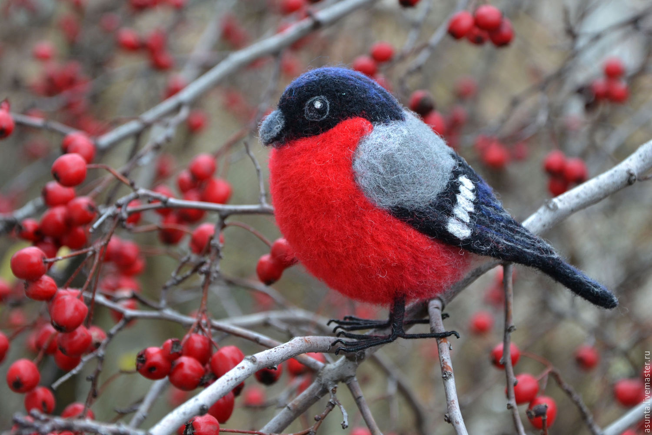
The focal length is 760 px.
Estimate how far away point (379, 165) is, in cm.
23.1
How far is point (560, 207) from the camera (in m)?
0.264
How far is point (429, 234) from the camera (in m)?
0.235
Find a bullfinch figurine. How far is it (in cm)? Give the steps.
Position in the image: (387, 203)
Edge pixels: (267, 117), (613, 307)
Span in the image = √((613 − 267)² + (307 − 117)²) = 395 px
Real span ≈ 12.2 cm
Depth = focal length × real span ÷ span in the image = 760 × 12.2 ÷ 395 = 23.5 cm
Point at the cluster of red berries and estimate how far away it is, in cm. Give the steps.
Position in the image: (207, 369)
Edge pixels: (135, 359), (307, 384)
Span in the image = √((307 − 135)² + (384 − 359)²) = 174 px
Real span ≈ 5.8 cm
Depth = focal length × real span ÷ span in the image = 760 × 5.8 ÷ 174 = 25.3 cm
